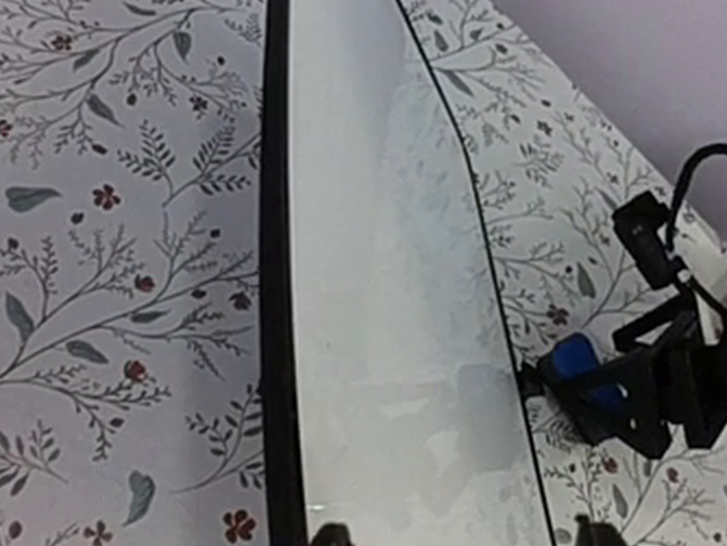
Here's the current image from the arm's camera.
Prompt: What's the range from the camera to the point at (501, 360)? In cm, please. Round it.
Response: 41 cm.

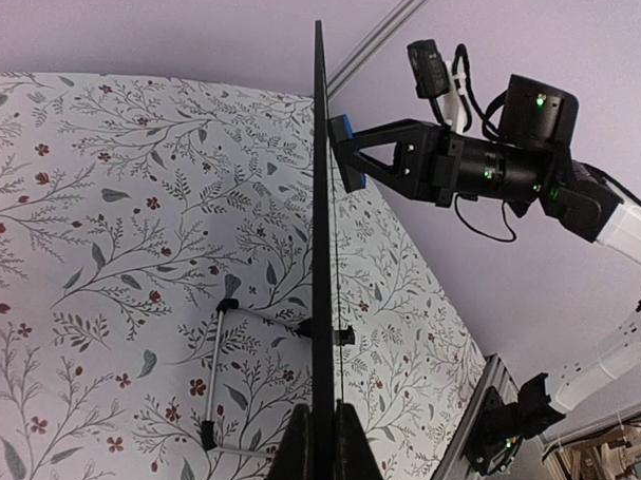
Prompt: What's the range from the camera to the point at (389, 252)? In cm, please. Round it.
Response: 63 cm.

